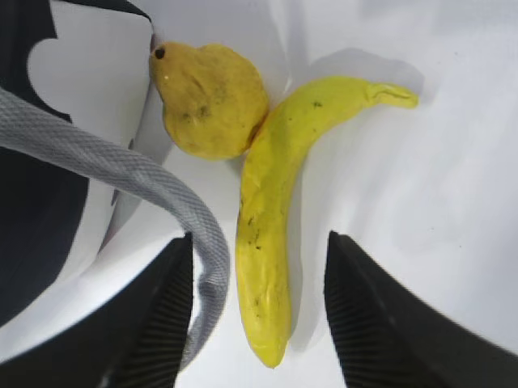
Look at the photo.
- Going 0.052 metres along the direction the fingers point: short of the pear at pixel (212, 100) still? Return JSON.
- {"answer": true}
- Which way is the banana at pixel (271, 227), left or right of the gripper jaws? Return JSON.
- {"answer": "right"}
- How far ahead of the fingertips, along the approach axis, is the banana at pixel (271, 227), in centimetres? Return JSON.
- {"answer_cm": 10.7}
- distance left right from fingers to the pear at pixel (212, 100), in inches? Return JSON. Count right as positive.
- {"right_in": -0.9}
